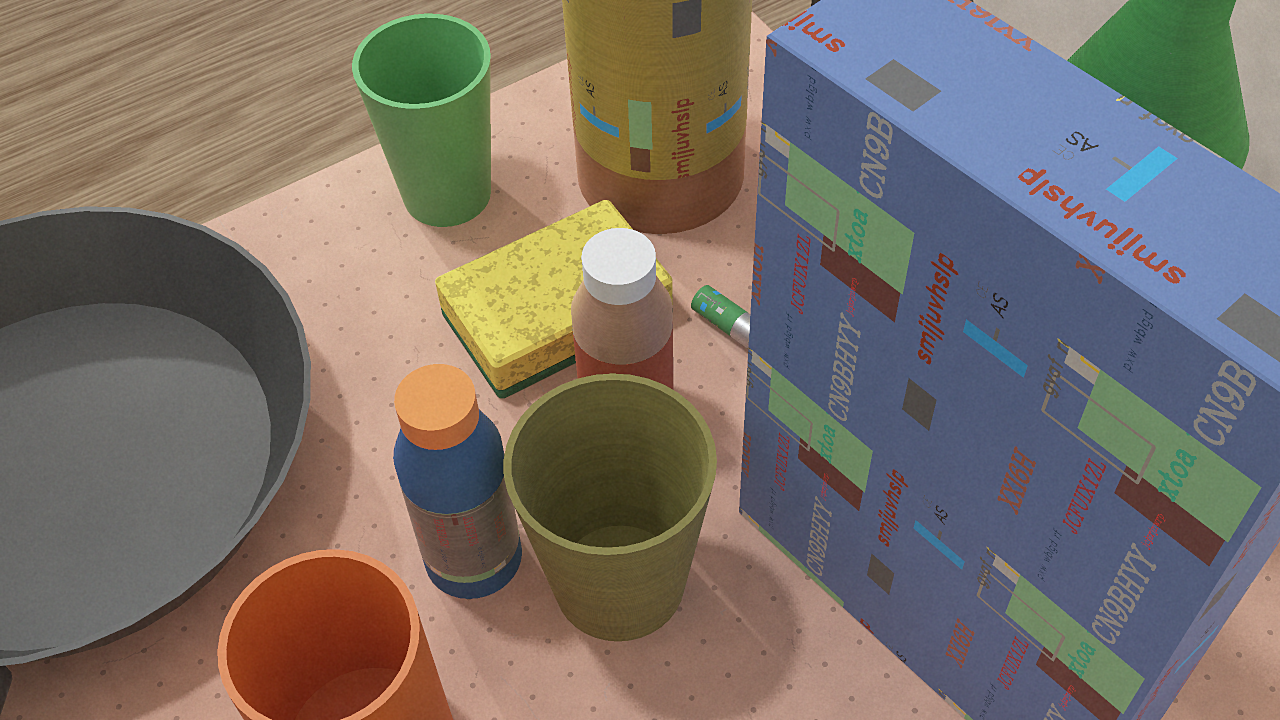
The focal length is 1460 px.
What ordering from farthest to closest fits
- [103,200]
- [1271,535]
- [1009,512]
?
[103,200] > [1009,512] > [1271,535]

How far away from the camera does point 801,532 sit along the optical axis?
607mm

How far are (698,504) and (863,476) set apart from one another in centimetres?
6.1

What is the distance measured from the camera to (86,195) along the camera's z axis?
1.997 m

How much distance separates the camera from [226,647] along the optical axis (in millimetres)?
507

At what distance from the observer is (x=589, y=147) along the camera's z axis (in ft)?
2.358

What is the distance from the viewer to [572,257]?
2.300 ft

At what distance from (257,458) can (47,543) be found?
9.6cm

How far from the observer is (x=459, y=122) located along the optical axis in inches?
27.11

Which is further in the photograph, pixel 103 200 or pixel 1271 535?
pixel 103 200

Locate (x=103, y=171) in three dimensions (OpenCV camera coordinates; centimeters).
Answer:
(-74.2, -26.1, 202.3)

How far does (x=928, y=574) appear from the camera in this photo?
54.1 centimetres

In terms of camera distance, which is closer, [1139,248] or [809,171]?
[1139,248]

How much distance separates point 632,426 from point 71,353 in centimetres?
29.5

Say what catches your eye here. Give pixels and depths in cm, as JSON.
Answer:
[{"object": "sponge", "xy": [525, 300], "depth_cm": 68.6}]

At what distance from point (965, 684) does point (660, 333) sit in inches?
7.32

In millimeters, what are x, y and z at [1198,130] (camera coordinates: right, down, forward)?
(187, -77, 489)

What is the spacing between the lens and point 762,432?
581mm
